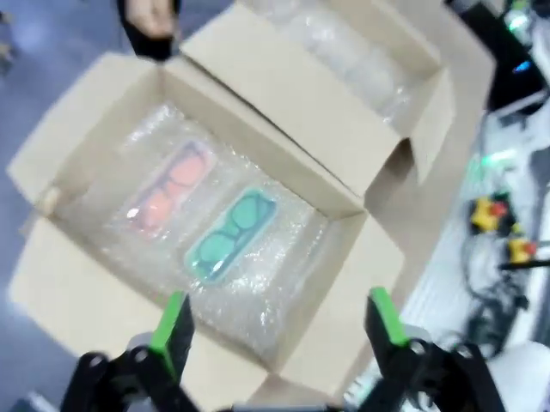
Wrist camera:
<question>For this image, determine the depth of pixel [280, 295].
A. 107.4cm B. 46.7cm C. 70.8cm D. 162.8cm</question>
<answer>B.</answer>
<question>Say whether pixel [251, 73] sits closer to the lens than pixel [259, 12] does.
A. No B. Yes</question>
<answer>B.</answer>
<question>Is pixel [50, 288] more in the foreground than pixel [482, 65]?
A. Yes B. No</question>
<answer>A.</answer>
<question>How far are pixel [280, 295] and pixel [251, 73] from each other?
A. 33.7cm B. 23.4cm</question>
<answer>A.</answer>
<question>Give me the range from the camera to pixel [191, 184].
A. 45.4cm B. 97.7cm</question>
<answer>A.</answer>
